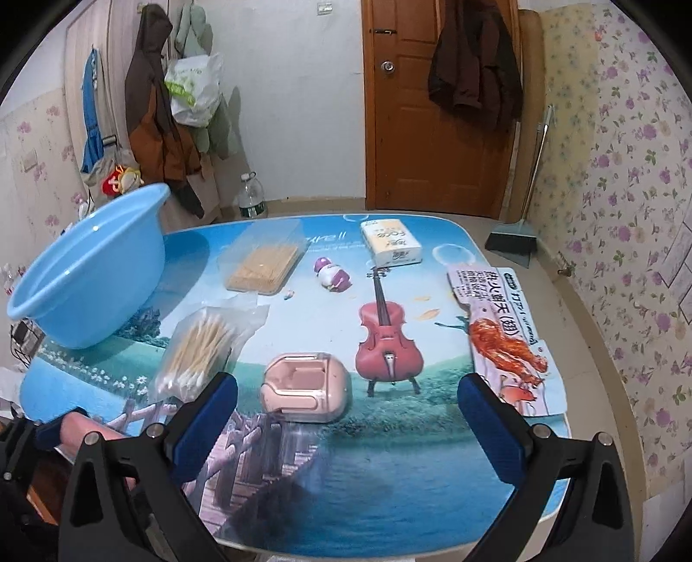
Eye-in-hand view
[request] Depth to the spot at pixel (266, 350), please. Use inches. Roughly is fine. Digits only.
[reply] 7
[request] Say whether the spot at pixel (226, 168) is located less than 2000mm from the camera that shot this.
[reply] Yes
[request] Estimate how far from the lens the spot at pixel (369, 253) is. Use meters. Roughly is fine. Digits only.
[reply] 0.27
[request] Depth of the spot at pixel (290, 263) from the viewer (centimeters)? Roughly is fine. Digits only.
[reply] 25
